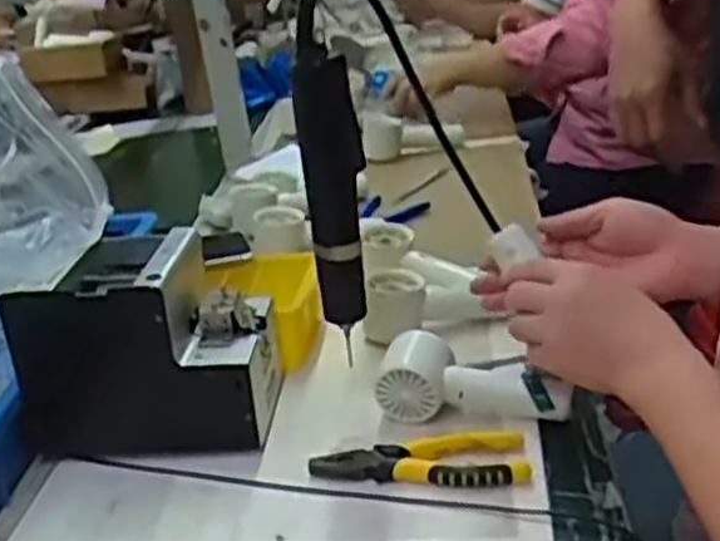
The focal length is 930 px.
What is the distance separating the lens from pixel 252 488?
25.97 inches

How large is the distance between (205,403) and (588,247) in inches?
12.32

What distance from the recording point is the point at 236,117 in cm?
136.7

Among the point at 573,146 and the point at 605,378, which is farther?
the point at 573,146

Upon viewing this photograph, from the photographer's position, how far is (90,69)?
1.86m

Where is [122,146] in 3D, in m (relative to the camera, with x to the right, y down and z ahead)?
(-0.423, -0.221, 1.659)

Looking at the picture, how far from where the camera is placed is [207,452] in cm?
70.2

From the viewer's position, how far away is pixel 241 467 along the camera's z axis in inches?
27.28

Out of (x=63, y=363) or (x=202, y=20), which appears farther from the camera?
(x=202, y=20)

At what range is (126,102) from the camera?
73.15 inches

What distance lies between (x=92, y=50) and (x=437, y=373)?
4.651 ft

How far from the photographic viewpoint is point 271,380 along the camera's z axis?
2.435 feet

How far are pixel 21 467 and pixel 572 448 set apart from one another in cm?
41.1

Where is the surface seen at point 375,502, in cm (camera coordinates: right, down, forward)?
(1.1, 16.0, 63.8)

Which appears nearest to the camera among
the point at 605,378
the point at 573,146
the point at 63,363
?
the point at 605,378

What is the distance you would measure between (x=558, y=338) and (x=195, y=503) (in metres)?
0.28

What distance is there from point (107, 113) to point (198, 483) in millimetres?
1333

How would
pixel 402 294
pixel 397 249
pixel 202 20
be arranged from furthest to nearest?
pixel 202 20, pixel 397 249, pixel 402 294

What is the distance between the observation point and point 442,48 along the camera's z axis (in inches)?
81.60

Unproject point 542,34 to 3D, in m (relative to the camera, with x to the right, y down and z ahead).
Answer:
(0.268, -0.346, 1.409)

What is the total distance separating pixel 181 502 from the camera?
656 mm

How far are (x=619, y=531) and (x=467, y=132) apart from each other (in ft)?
2.82

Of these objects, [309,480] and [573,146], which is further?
[573,146]
